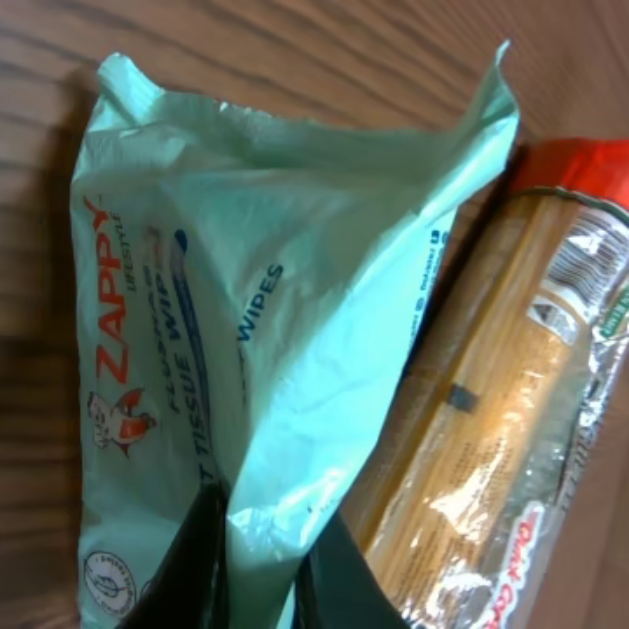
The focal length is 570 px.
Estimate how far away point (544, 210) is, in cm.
23.3
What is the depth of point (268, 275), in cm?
7.7
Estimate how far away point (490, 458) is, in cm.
19.8
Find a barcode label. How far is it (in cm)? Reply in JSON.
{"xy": [593, 255], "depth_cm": 22.3}
